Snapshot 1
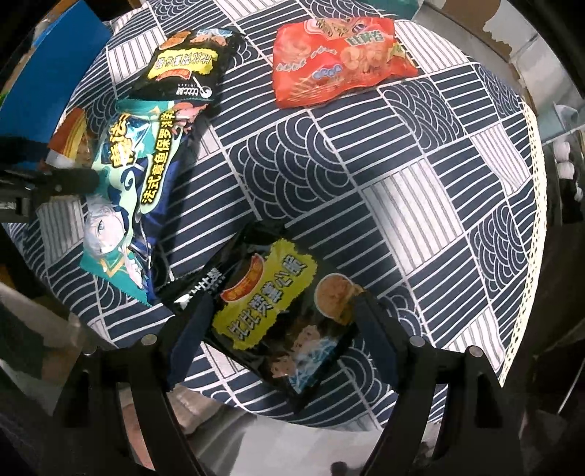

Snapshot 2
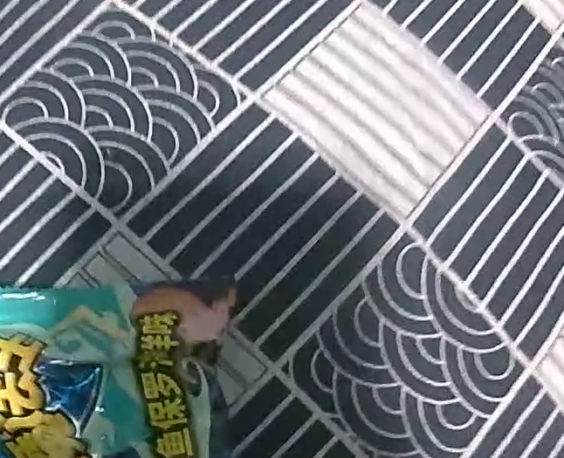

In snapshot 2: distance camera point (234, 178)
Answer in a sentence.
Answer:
The depth is 196mm.
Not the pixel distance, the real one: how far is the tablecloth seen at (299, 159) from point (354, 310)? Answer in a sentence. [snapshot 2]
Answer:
I get 58mm.
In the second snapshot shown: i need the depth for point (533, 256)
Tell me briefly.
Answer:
Depth: 205mm.
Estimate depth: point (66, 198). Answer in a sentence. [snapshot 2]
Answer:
That's 184mm.
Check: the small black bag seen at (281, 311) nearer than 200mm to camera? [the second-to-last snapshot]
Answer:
yes
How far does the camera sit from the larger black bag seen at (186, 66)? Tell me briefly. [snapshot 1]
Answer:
129mm from the camera.
